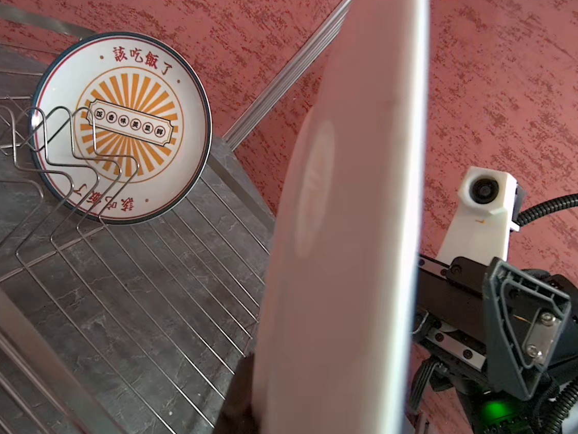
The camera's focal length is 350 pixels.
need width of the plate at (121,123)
0.173 m

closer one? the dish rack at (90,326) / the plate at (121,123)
the dish rack

